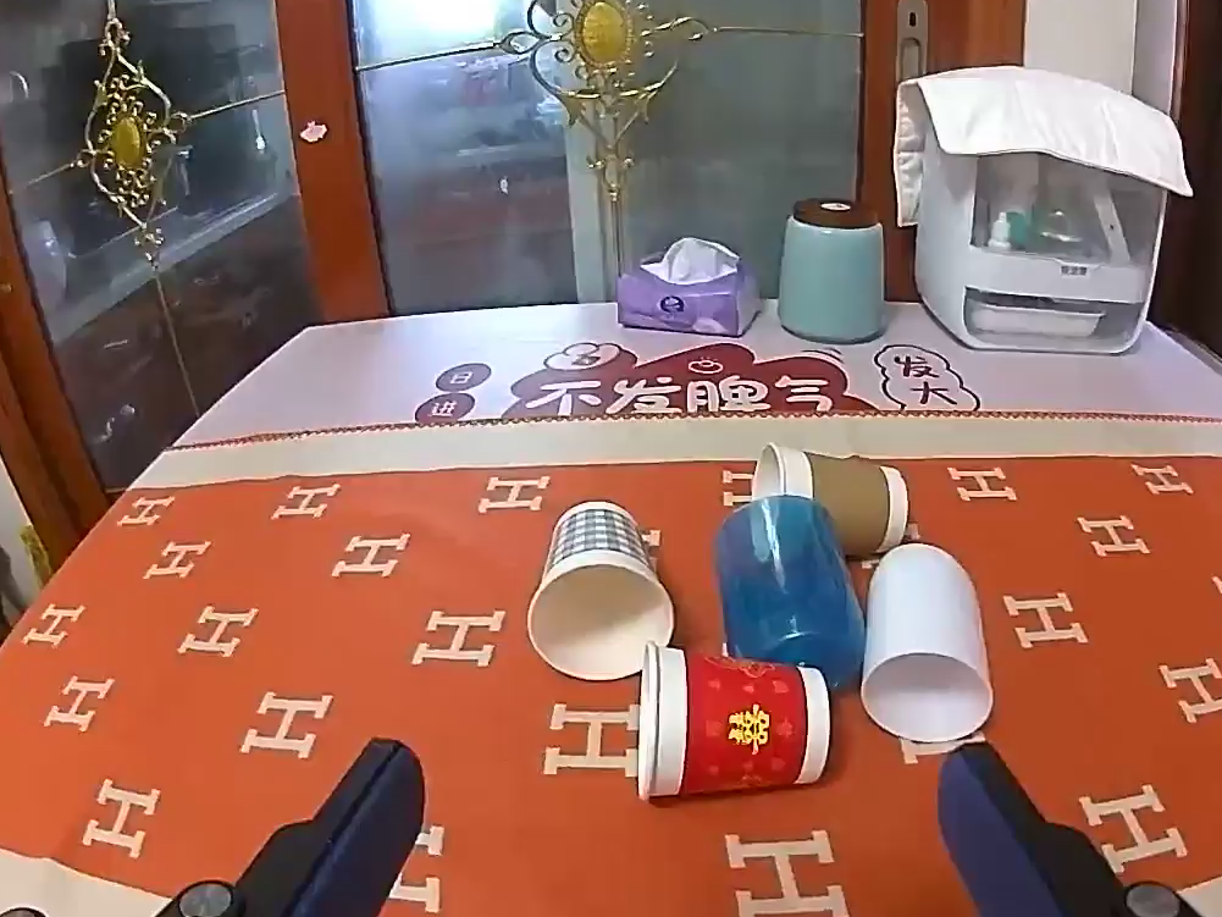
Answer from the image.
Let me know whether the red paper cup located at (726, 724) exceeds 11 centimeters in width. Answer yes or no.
No
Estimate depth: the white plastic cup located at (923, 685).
34.0 centimeters or so.
